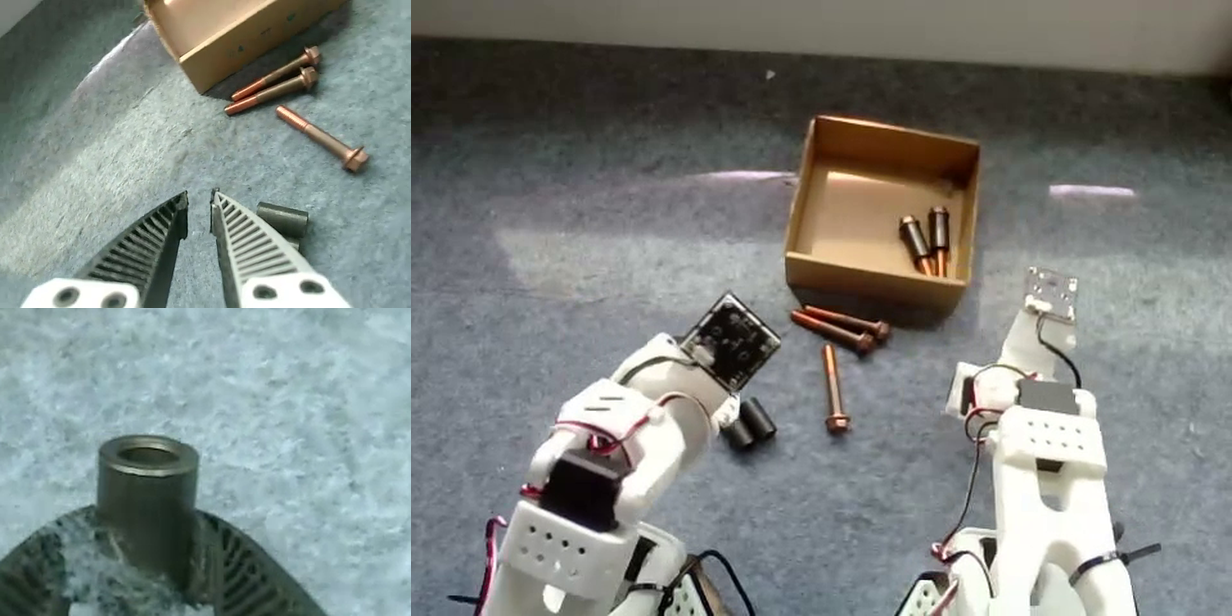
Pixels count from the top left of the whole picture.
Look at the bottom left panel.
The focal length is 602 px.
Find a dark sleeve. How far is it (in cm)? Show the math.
Location: (146, 491)
Opposite edges: (140, 567), (150, 436)
Size in the image = √((150 - 140)² + (567 - 436)²) = 131 px
True size ≈ 2.4 cm
Distance = focal length × true size / size in the image = 602 × 2.4 / 131 = 11.0 cm
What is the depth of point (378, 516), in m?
0.14
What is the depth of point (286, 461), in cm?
14.4
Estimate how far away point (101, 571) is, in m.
0.10
